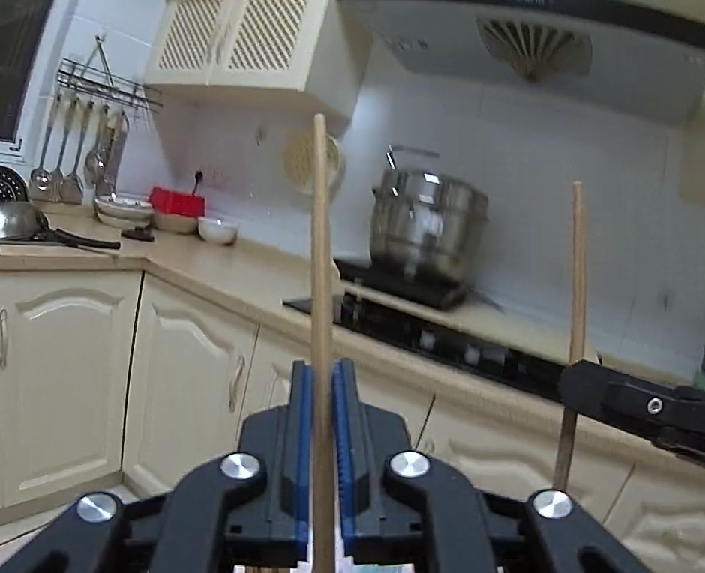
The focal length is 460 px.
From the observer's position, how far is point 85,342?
1.03m

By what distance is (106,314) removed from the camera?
107.5cm

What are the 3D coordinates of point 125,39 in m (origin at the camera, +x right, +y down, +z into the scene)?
(-0.824, -0.904, 1.371)

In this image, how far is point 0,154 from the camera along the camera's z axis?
1155mm

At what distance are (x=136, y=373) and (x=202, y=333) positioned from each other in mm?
302

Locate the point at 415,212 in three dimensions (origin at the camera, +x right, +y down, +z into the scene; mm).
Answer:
(144, -165, 1029)

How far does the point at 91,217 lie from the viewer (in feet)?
4.78

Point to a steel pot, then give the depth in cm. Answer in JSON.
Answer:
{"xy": [427, 223], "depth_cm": 102.8}

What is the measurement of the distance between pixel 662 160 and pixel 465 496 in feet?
4.61

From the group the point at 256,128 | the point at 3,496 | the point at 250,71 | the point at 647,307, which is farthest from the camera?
the point at 256,128

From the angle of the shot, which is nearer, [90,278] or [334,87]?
[90,278]

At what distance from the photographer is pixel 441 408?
2.690ft

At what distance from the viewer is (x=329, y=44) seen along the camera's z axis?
4.073ft

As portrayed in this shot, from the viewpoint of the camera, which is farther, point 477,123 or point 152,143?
point 152,143

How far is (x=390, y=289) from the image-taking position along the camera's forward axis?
101.4 cm

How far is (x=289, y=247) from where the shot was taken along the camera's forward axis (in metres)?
1.62

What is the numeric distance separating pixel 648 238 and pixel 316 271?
131.8 cm

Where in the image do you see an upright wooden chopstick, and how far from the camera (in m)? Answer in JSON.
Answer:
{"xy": [319, 238], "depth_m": 0.146}

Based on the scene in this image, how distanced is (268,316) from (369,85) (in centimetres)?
91.5
